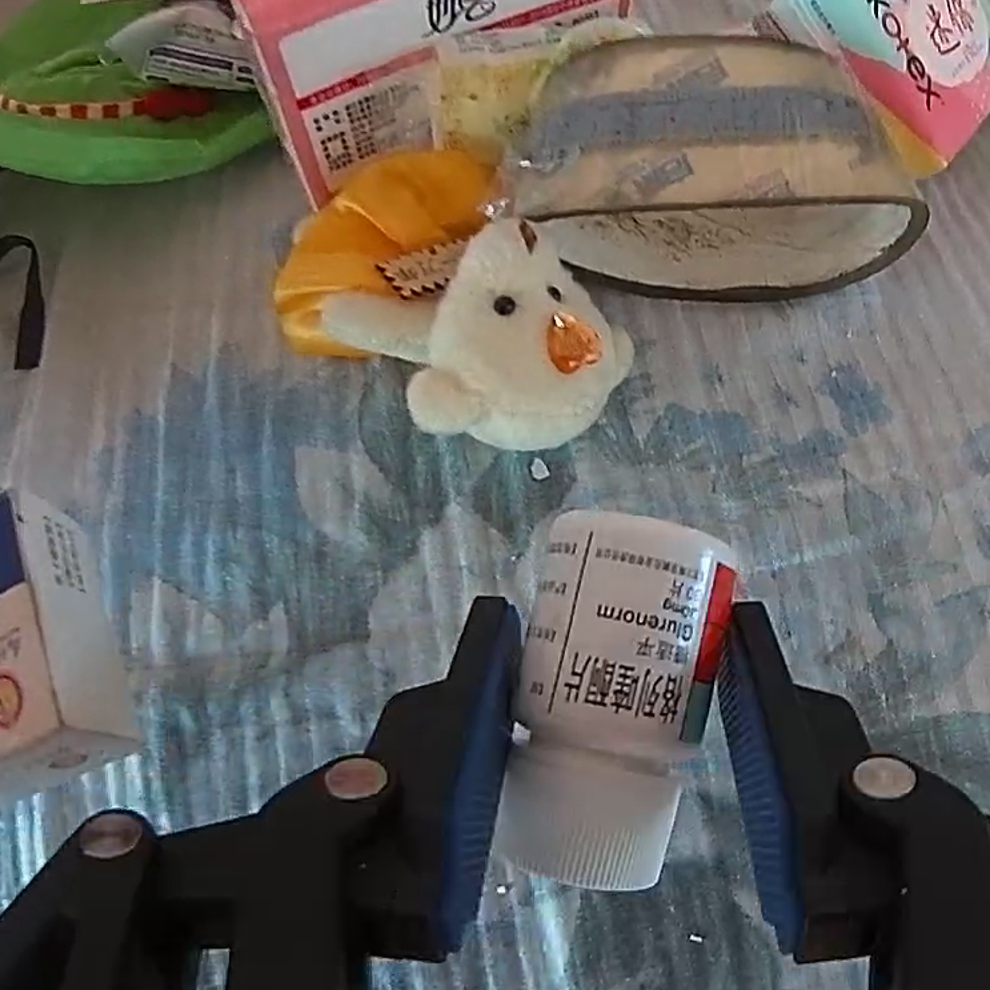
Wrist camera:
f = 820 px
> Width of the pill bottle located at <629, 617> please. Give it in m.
0.025 m
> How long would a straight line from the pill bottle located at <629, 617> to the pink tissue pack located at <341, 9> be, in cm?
17.3 cm
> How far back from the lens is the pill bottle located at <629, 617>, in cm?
10.3 cm
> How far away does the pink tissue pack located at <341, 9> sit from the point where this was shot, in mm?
187 mm
